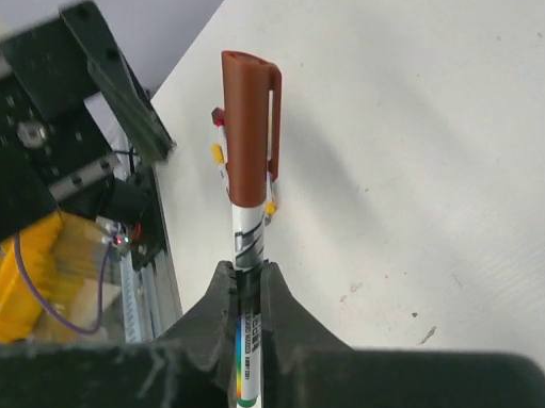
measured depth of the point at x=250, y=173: 0.115m
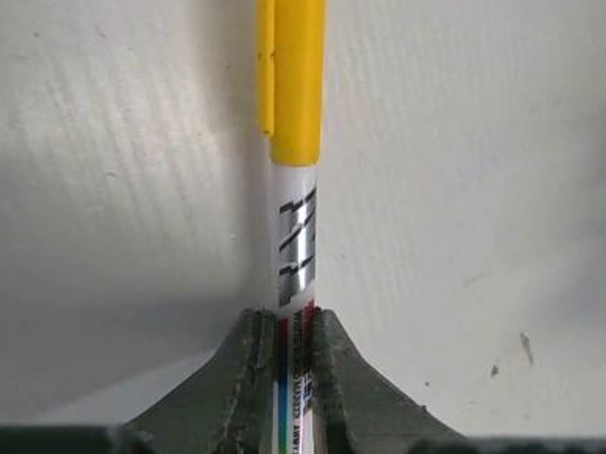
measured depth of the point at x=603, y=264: 0.226m
